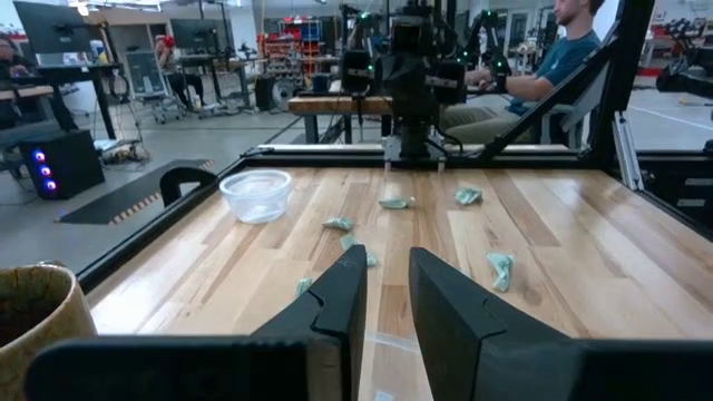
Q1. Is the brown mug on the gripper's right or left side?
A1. left

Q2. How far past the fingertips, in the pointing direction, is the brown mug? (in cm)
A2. 5.8 cm

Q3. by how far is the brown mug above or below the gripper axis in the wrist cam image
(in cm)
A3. 6.7 cm down

